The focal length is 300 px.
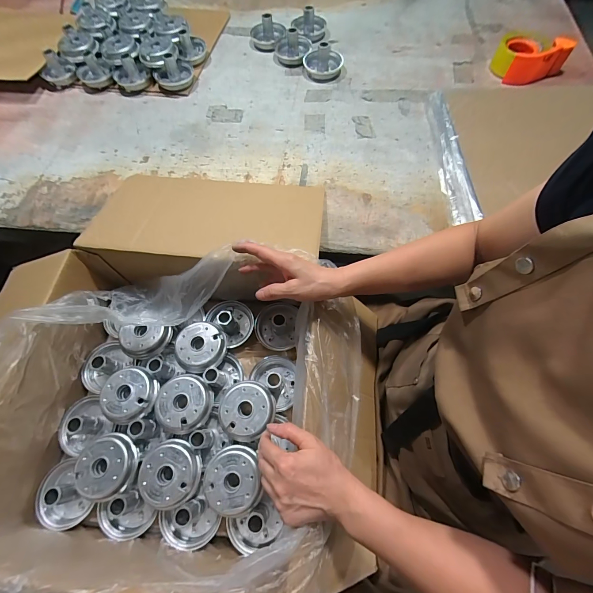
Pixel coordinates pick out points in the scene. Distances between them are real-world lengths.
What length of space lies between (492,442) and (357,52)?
0.986m

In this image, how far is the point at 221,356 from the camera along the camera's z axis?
1.733 feet

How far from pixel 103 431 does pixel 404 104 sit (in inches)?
37.15

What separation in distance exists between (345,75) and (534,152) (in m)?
0.489

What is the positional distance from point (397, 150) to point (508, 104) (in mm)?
293

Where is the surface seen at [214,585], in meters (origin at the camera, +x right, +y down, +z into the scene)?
(-0.084, 0.297, 0.307)

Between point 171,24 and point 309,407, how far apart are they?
1.017 meters

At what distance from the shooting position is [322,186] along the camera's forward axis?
609 mm

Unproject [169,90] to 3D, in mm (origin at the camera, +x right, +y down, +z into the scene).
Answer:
(-323, -520, 757)

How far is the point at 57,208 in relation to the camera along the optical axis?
2.007 feet

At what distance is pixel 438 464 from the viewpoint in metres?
0.384

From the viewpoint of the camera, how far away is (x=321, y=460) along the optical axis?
340mm

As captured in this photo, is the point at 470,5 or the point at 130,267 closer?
the point at 130,267

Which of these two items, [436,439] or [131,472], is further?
[131,472]

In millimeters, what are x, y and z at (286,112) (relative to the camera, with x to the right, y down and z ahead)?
(-25, -441, 715)

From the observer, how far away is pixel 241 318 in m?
0.595

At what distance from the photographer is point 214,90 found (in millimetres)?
761

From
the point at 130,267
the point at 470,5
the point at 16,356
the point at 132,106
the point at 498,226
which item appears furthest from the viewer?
the point at 470,5

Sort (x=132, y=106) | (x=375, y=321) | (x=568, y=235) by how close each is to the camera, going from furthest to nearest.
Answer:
(x=132, y=106) > (x=375, y=321) > (x=568, y=235)

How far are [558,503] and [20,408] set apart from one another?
624 mm

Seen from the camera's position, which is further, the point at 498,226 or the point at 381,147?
the point at 381,147

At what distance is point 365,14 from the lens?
3.100ft

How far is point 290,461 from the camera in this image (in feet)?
1.085
